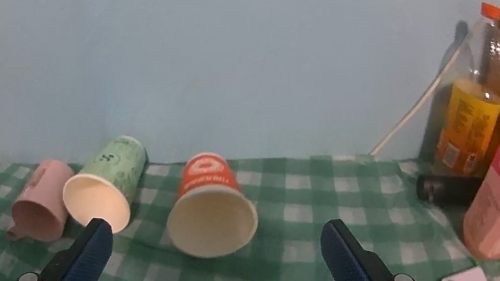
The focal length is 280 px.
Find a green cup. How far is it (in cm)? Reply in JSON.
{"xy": [105, 182], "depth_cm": 27.9}
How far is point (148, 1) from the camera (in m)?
0.30
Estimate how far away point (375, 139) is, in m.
0.38
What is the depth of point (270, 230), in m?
0.30
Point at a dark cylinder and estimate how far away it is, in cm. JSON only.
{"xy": [448, 189], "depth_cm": 27.7}
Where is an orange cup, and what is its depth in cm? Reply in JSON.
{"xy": [212, 207], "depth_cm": 26.5}
